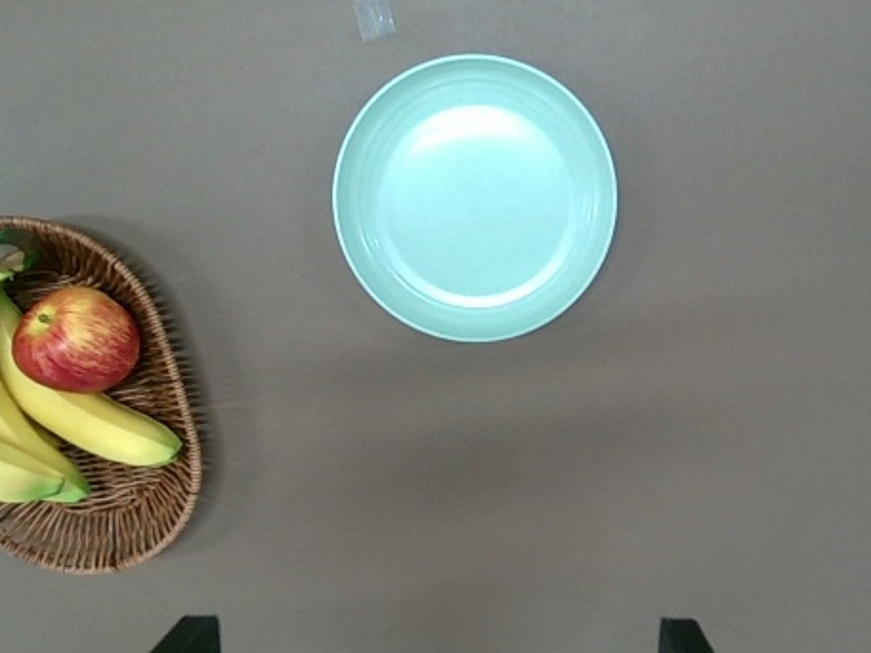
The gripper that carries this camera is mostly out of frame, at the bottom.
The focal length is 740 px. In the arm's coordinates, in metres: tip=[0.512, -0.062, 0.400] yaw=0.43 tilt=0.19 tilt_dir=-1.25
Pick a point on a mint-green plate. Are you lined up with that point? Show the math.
Mint-green plate: at (476, 197)
Going straight down, the gripper lands at: (485, 293)
Gap right in the picture ≈ -0.005 m
Gap up in the picture ≈ 0.069 m
Picture right, in the arm's axes = (cos(yaw), sin(yaw)) = (cos(0.43), sin(0.43)) = (0.909, 0.417)
Picture up, in the arm's axes = (-sin(yaw), cos(yaw)) = (-0.417, 0.909)
Move = gap right · picture right + gap up · picture up = -0.005 · (0.909, 0.417) + 0.069 · (-0.417, 0.909) = (-0.033, 0.061) m
New position = tip + move = (0.512, -0.062) + (-0.033, 0.061) = (0.479, -0.001) m
Length of the move = √((-0.033)² + 0.061²) = 0.069 m
Lined up (within 0.02 m)? 0.069 ≥ 0.02, so no
